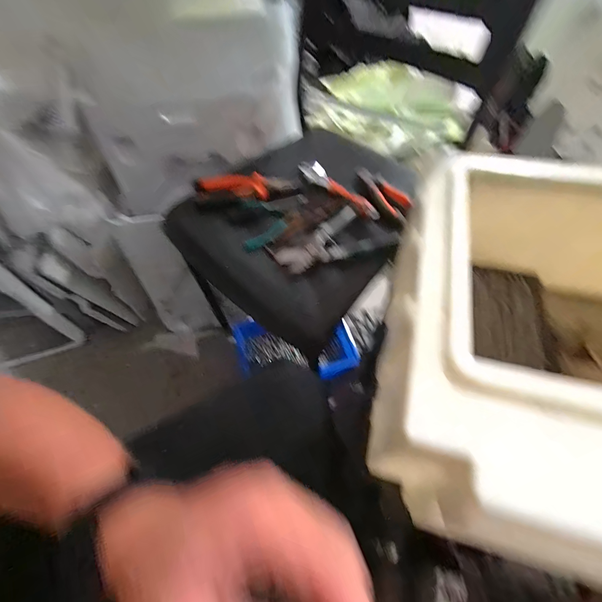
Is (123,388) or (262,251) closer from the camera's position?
(262,251)

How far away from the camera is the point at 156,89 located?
716 mm

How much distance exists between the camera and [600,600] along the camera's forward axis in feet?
1.348

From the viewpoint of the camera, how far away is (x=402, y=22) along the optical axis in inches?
66.32

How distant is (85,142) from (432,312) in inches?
29.67

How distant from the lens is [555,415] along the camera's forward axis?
210 mm

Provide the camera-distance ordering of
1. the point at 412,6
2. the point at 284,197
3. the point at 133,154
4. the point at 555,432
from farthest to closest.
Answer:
the point at 412,6 → the point at 133,154 → the point at 284,197 → the point at 555,432

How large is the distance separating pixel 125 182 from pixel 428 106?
1052mm

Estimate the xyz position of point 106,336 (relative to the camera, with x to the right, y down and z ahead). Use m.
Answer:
(-0.569, 0.103, 0.909)

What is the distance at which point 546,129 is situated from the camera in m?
0.946

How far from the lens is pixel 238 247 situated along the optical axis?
1.744 feet

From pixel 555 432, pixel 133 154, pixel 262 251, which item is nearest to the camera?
pixel 555 432

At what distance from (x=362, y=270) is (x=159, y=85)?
644mm

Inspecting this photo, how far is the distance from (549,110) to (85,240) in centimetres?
131.2

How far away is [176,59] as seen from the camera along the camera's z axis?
2.189 feet

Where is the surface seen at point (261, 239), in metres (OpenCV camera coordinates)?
(-0.066, -0.102, 0.517)

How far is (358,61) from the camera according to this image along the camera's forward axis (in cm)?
163.7

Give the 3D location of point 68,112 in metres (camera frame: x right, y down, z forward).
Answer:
(-0.419, -0.340, 0.560)

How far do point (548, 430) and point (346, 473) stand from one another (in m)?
0.503

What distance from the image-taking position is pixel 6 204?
58.9 cm

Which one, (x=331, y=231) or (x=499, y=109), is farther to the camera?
(x=499, y=109)

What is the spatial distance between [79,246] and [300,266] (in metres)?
0.576

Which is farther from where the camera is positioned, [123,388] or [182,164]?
[123,388]
